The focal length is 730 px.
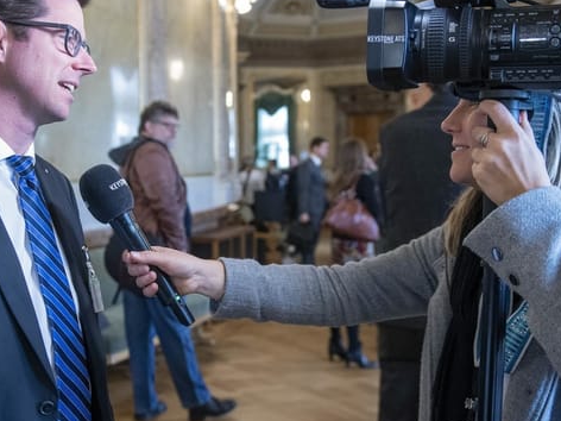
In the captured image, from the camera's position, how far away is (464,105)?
1.24 metres

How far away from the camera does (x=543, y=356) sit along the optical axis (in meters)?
1.10

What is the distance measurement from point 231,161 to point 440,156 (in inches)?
289

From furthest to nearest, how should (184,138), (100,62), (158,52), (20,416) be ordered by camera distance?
(184,138)
(158,52)
(100,62)
(20,416)

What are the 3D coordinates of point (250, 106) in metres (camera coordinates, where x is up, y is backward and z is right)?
(2.68, -18.73, -0.78)

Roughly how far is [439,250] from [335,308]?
245 millimetres

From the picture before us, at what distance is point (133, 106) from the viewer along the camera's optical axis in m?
5.47

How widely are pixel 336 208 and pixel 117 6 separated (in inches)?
82.9

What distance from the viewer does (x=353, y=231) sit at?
4.85m

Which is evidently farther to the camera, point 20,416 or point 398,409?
point 398,409

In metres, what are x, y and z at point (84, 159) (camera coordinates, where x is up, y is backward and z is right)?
(0.33, -4.73, -1.27)

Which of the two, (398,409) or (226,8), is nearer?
(398,409)

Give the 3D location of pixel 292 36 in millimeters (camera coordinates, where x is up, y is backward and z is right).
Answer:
(4450, -18577, 319)

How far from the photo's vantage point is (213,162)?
27.1 ft

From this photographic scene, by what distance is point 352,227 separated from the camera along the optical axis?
4845 mm

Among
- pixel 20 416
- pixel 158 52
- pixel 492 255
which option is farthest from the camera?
pixel 158 52

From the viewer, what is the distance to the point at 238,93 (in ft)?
62.1

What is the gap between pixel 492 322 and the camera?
105 cm

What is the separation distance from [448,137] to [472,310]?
1.49 metres

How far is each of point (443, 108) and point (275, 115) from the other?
16602mm

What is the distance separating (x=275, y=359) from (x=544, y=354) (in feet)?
14.5

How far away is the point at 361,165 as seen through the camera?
4.89m

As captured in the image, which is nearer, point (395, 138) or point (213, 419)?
point (395, 138)
